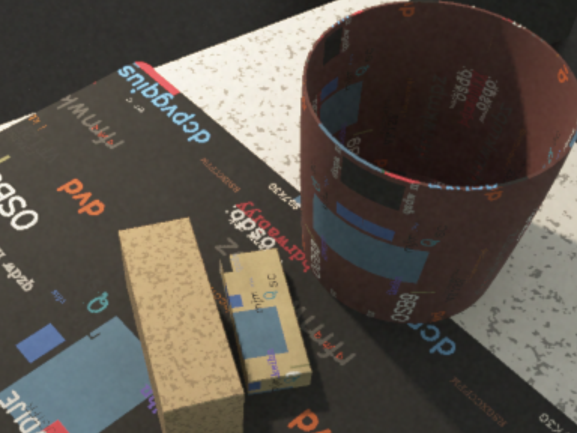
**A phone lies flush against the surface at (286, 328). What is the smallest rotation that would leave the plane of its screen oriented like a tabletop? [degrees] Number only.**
0

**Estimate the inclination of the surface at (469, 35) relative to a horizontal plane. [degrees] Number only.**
88

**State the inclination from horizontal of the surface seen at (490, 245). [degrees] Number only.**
86

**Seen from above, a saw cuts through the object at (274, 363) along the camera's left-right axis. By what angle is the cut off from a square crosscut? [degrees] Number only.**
17

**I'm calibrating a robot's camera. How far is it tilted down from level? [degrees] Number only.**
49

